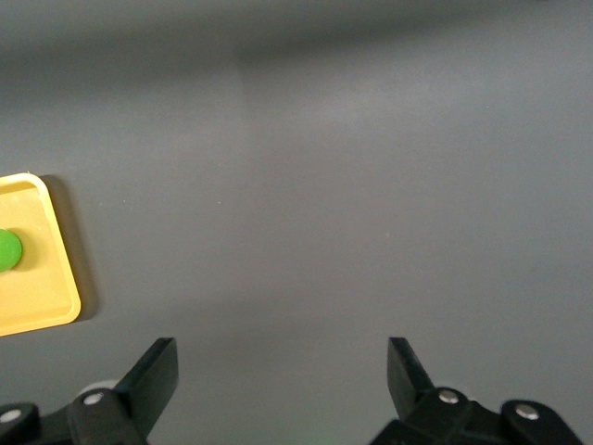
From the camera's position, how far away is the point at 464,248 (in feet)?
1.997

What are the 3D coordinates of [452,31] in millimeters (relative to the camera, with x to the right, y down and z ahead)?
(244, -306, 563)

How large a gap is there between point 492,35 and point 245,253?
0.534m

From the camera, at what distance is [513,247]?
0.606 m

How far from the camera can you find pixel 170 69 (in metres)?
0.584

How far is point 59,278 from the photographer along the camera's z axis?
25.18 inches

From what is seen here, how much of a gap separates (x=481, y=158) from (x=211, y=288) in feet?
1.665

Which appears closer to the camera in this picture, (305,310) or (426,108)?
(426,108)

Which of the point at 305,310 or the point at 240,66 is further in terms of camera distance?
the point at 305,310

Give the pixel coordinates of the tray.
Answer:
(37, 278)

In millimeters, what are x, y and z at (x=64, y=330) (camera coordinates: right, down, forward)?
(-430, 195, 651)

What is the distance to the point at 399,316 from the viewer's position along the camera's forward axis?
0.628 meters

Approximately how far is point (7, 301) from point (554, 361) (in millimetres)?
991

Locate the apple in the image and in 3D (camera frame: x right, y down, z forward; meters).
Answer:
[7,250], at (-0.485, 0.045, 0.591)

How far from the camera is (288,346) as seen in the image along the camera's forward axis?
25.27 inches

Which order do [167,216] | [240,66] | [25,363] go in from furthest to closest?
[25,363], [167,216], [240,66]

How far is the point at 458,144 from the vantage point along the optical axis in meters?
0.586

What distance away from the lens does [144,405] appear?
121 millimetres
